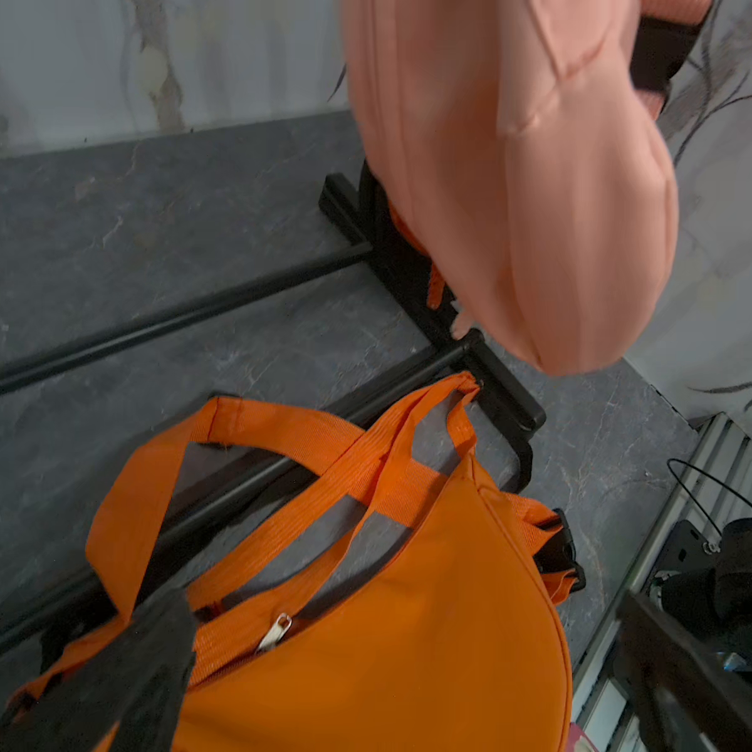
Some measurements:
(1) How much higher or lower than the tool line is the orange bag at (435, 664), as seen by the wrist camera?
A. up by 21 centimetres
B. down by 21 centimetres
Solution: B.
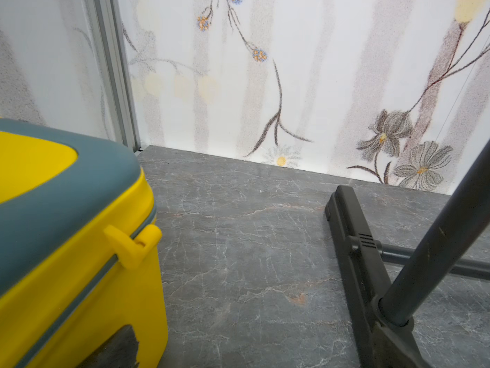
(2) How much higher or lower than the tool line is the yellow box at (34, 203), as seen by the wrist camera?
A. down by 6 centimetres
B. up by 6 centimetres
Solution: B.
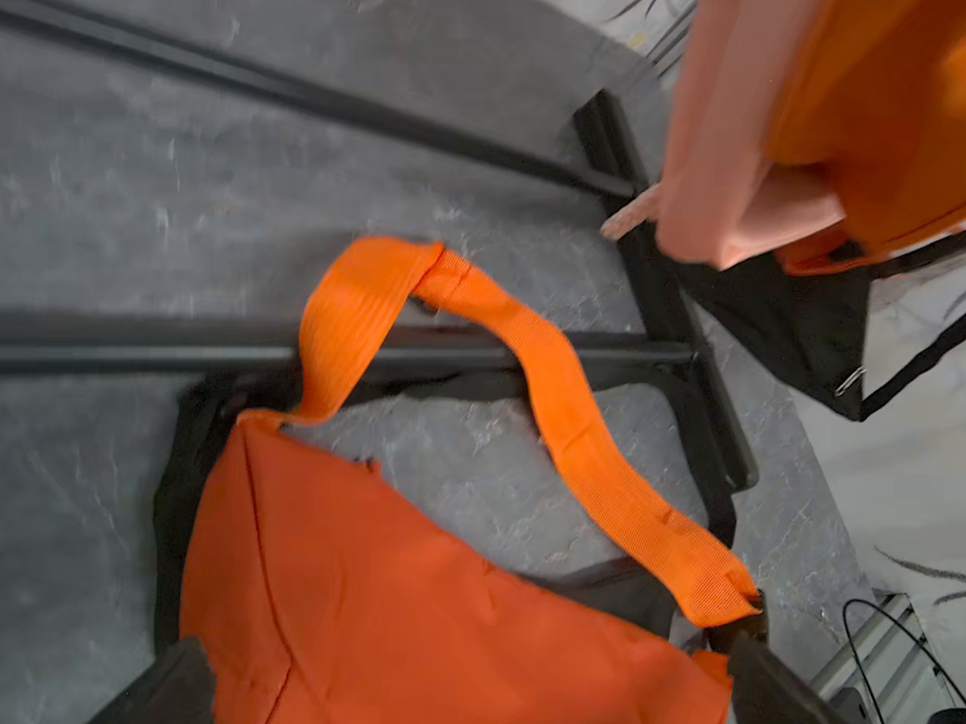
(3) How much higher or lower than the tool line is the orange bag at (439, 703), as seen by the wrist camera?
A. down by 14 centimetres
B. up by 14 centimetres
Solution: A.
